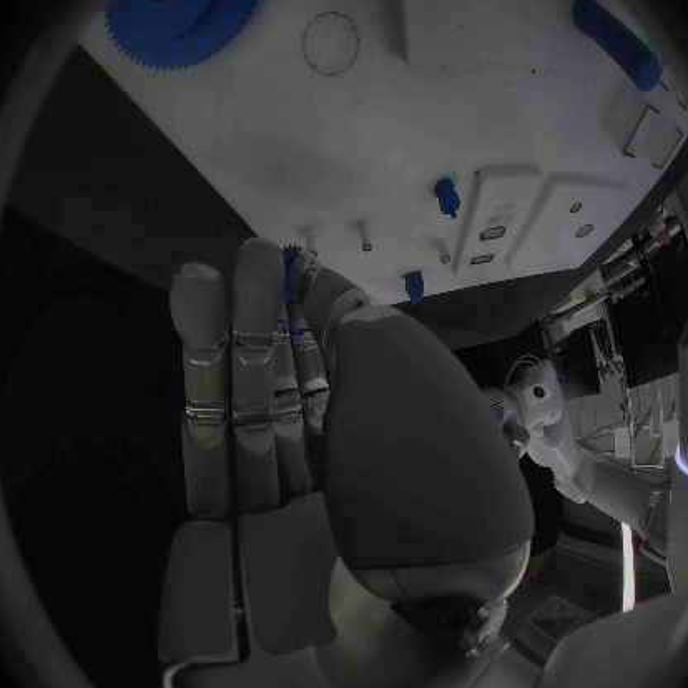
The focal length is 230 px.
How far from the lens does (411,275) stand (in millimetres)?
230

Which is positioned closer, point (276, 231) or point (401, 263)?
point (276, 231)

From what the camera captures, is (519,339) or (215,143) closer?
(215,143)

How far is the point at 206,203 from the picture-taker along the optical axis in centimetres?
12.4

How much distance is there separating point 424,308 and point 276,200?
0.254m

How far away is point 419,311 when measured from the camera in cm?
33.2

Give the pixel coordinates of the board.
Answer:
(457, 108)

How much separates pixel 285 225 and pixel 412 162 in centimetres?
9.4

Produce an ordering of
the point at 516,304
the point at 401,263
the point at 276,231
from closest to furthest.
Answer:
the point at 276,231 → the point at 401,263 → the point at 516,304

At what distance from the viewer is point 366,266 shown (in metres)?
0.215

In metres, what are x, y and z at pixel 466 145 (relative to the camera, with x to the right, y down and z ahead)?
(0.072, -0.097, 0.103)

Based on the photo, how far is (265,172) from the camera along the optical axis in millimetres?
113

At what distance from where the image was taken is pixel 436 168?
0.394 ft

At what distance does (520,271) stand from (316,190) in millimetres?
265

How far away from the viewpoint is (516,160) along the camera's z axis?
104 millimetres

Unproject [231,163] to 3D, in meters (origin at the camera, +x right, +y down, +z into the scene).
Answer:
(-0.064, -0.082, 0.103)

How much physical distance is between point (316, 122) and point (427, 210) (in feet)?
0.325

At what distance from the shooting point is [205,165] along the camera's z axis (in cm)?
9.9
